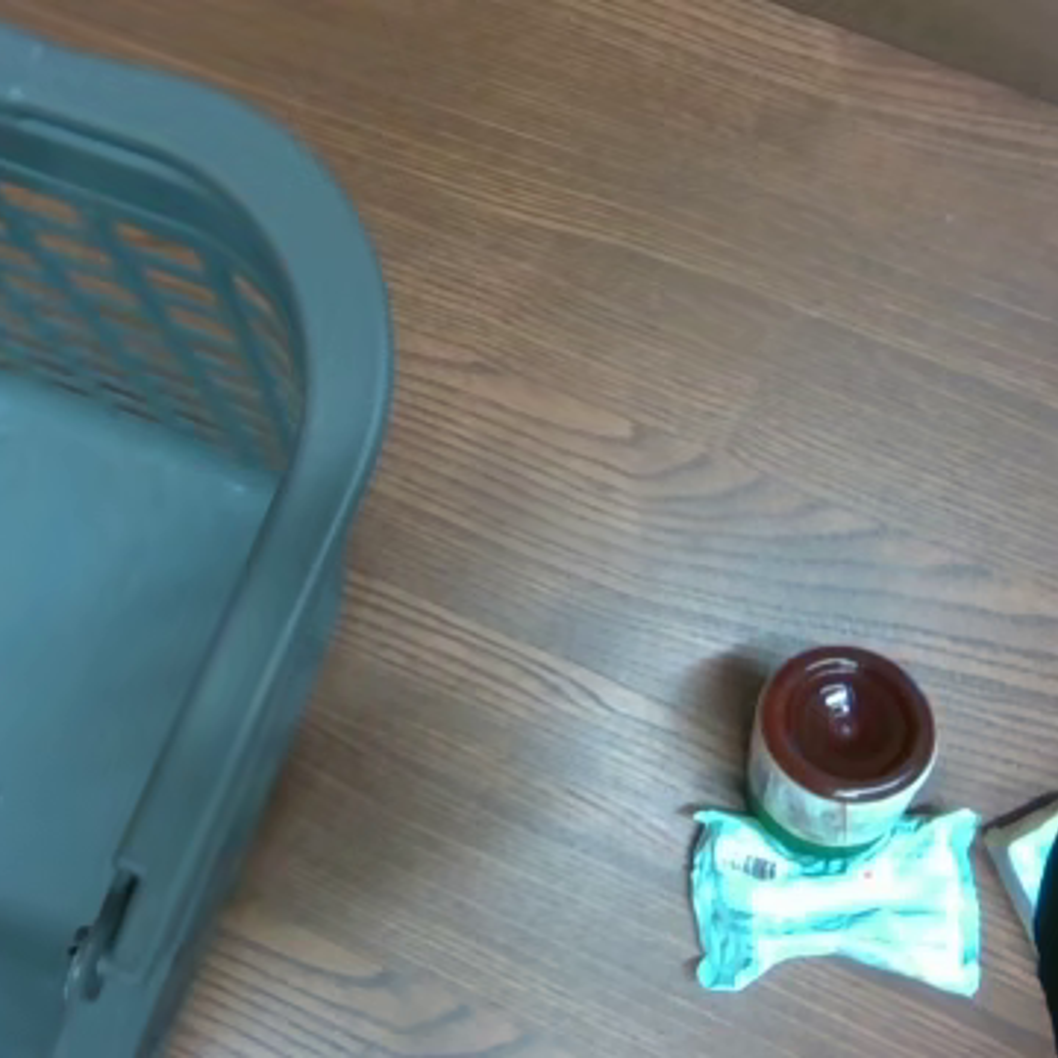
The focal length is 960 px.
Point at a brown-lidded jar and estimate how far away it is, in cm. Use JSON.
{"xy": [844, 715], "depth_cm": 36.8}
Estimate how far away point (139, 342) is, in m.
0.337
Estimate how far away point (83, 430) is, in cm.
45.7
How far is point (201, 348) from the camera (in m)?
0.317
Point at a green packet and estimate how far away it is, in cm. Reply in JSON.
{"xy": [877, 906], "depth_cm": 40.9}
